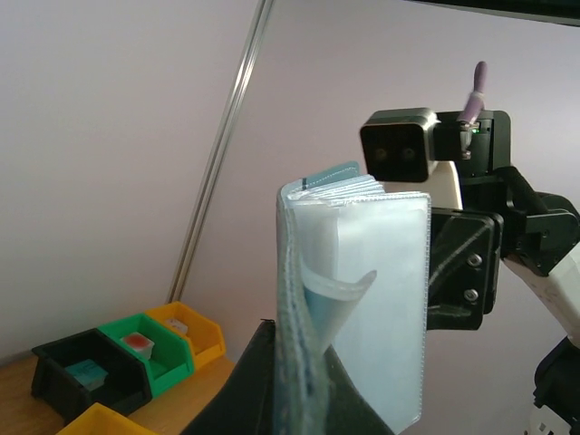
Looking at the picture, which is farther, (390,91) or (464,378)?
(390,91)

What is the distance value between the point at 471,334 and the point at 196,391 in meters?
0.57

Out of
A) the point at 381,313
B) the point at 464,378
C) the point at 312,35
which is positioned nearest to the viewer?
the point at 381,313

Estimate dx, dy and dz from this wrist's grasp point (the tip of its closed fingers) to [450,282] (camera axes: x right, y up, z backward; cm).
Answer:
(9.3, -0.5, -10.6)

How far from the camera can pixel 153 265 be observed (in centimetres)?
89.4

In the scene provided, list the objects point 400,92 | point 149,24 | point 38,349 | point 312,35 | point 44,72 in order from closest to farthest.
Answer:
point 44,72, point 38,349, point 149,24, point 400,92, point 312,35

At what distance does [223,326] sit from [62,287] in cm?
40.3

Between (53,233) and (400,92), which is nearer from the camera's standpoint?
(53,233)

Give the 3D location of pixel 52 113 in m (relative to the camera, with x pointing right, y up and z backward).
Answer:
(-0.374, 0.161, -0.559)

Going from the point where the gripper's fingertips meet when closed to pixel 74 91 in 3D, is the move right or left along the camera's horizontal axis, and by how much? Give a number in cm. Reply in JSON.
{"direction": "left", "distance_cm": 34.9}

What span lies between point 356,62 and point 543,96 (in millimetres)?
381

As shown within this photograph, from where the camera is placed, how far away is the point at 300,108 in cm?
86.6

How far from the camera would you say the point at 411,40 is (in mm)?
768

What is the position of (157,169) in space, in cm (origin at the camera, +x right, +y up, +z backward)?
(-29.0, 10.3, -79.0)

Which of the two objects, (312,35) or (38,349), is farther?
(312,35)

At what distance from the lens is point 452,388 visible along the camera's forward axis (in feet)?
2.34

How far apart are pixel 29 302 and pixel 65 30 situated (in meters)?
0.47

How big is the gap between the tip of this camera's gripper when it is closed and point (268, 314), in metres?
0.82

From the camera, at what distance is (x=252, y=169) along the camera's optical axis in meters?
0.91

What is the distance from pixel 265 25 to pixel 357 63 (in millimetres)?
270

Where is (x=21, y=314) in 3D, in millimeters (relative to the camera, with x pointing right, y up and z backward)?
(-480, -179, -633)

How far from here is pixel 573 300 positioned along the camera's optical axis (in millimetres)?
328

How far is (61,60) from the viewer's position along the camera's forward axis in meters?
0.54

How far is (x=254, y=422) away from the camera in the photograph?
5.1 cm

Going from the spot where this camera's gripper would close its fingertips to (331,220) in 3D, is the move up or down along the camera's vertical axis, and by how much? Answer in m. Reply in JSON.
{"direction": "up", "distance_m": 0.032}

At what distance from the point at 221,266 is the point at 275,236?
17.9 cm

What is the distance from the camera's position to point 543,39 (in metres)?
0.67
